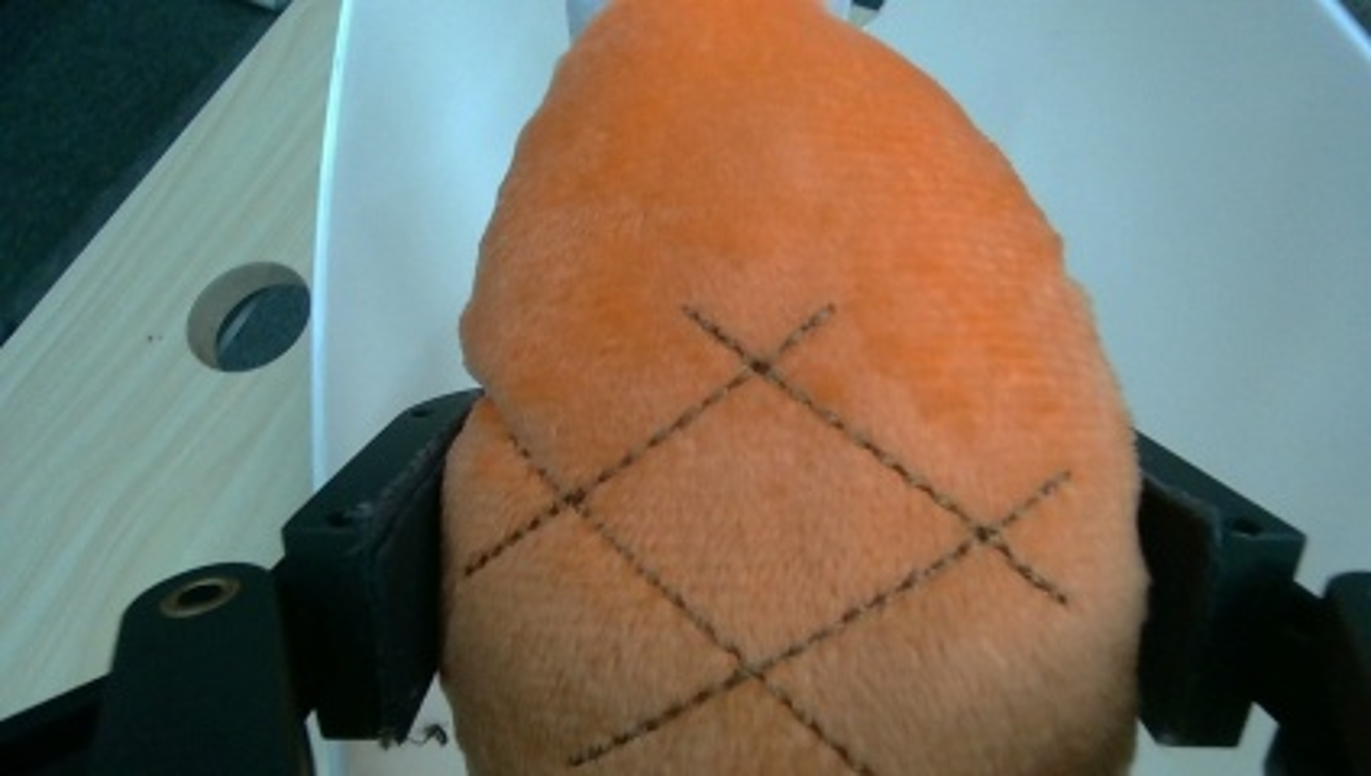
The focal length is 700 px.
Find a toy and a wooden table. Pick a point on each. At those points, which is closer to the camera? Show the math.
Toy: pixel (777, 438), depth ≈ 6.1 cm
Wooden table: pixel (111, 438), depth ≈ 26.2 cm
Depths: 6.1 < 26.2
Answer: toy
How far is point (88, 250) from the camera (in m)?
0.292
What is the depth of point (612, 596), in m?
0.060
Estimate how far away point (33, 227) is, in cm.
108.1
